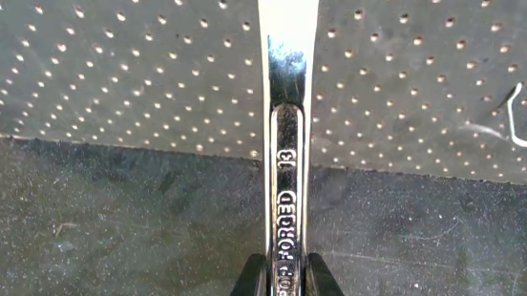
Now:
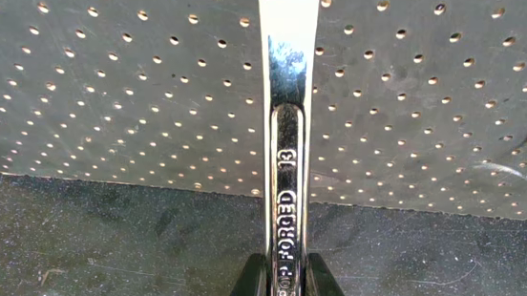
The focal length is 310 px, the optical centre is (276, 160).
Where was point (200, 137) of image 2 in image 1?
[202, 99]
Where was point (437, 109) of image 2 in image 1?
[422, 69]
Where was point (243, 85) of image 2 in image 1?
[243, 45]
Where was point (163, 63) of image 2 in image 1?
[168, 23]
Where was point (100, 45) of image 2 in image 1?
[109, 4]
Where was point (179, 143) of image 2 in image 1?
[182, 105]
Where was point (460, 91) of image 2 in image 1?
[443, 51]
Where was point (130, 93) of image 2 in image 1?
[136, 53]
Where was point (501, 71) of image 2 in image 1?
[480, 31]
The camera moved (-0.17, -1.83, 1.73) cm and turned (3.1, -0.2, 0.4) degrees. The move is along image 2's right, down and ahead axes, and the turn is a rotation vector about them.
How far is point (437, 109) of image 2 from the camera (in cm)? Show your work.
Match in image 1: (422, 69)
Lens distortion: small
Corrected for the turn = (422, 69) rotated by (-3.1, 0.2, -0.4) degrees = (421, 86)
Disparity in y = 86 - 109 = -23 px
Pixels from centre = 86 - 160 = -74 px
Depth = (focal length · move down - pixels from centre · move ahead) / disparity = (310 · (-1.83) - (-74) · 1.73) / (-23) = (-567.3 - (-128.02)) / (-23) = -439.28 / (-23) = 19.1 cm
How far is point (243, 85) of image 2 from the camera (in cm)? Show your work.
Match in image 1: (243, 45)
Lens distortion: small
Corrected for the turn = (243, 45) rotated by (-3.1, 0.2, -0.4) degrees = (244, 64)
Disparity in y = 64 - 85 = -21 px
Pixels from centre = 64 - 160 = -96 px
Depth = (focal length · move down - pixels from centre · move ahead) / disparity = (310 · (-1.83) - (-96) · 1.73) / (-21) = (-567.3 - (-166.08)) / (-21) = -401.22 / (-21) = 19.1 cm
